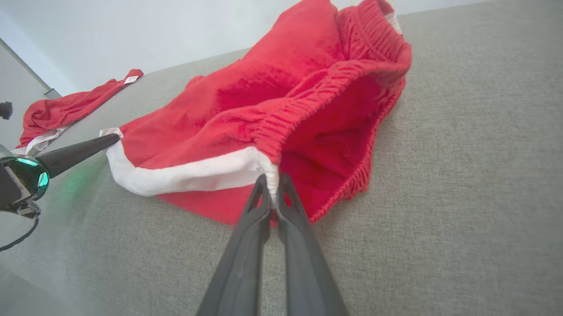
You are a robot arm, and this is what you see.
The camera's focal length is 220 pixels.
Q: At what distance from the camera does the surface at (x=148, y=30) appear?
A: Approx. 663mm.
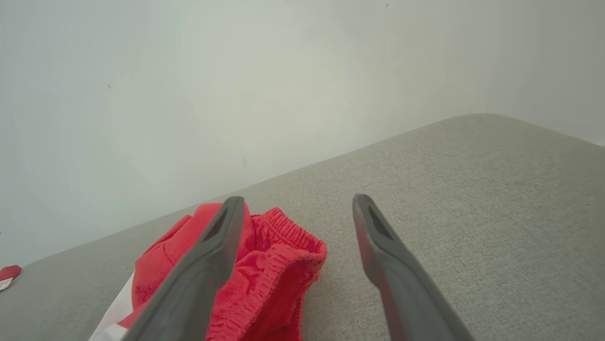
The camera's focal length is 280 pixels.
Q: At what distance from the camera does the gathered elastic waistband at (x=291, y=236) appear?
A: Approx. 209mm.
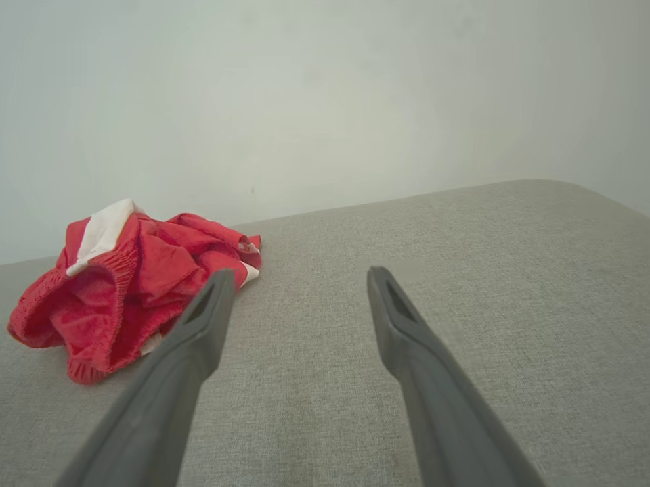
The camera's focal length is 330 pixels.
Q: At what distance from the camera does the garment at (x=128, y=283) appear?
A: Approx. 220mm.
